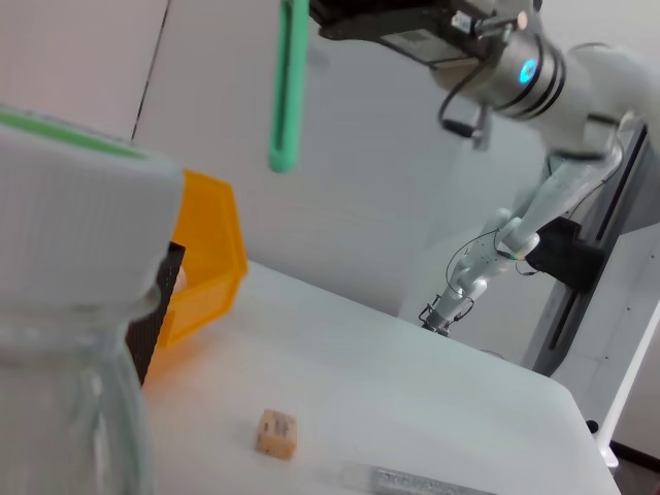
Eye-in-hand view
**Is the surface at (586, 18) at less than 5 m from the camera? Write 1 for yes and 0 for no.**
1

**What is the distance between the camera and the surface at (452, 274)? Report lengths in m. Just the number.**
1.95

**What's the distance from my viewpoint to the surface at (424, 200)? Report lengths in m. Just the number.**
0.78

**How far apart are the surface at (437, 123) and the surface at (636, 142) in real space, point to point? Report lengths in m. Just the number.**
1.32

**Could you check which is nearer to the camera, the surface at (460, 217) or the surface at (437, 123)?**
surface at (437, 123)

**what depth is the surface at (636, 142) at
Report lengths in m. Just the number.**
1.83

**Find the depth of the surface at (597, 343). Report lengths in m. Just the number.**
1.88

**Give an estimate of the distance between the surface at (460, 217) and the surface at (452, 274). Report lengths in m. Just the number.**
0.51

